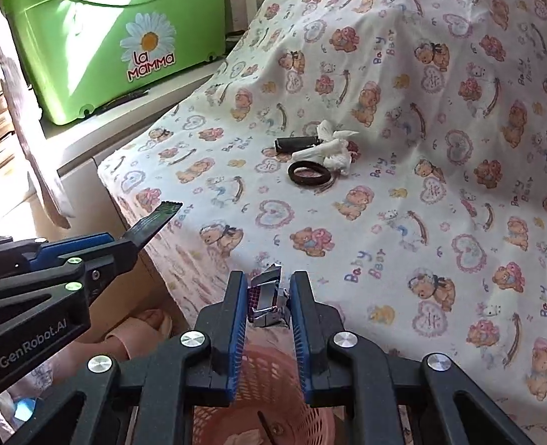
Question: What's the straight distance from the spot at (186,17) over to the spot at (512,337)? I need it in m. Number only.
Answer: 0.635

Question: Depth of the spot at (486,106) from the viewer? I need it in m. Number only.
Answer: 0.236

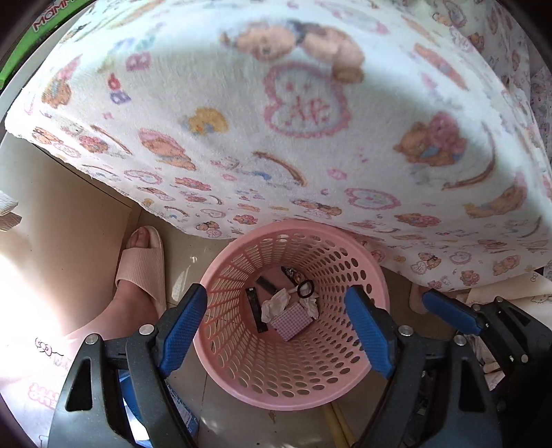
Question: What's the straight distance from the spot at (400,348) over to the spot at (444,268)? I need it in m. Number only.
Answer: 0.246

Question: Depth of the spot at (365,297) from the viewer? I need it in m. Number only.
Answer: 0.099

